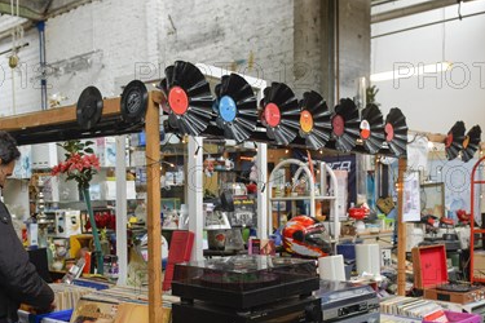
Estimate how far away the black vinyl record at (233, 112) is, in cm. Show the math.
Opposite edges: (234, 73), (237, 143)
Actual size ~ 28.2 cm
Size in the image = sqrt((237 - 234)**2 + (143 - 73)**2) = 70 px
Focal length ~ 530 px
Depth = focal length * actual size / size in the image = 530 * 28.2 / 70 = 213.5 cm
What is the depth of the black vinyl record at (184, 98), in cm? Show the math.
Opposite edges: (182, 60), (194, 136)
Actual size ~ 27.9 cm
Size in the image = sqrt((194 - 182)**2 + (136 - 60)**2) = 77 px
Depth = focal length * actual size / size in the image = 530 * 27.9 / 77 = 192.0 cm
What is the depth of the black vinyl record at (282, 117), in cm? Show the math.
Opposite edges: (280, 82), (280, 145)
Actual size ~ 28.1 cm
Size in the image = 145 - 82 = 63 px
Depth = focal length * actual size / size in the image = 530 * 28.1 / 63 = 236.4 cm
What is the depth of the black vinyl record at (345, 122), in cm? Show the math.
Opposite edges: (345, 98), (345, 152)
Actual size ~ 28.4 cm
Size in the image = 152 - 98 = 54 px
Depth = focal length * actual size / size in the image = 530 * 28.4 / 54 = 278.7 cm
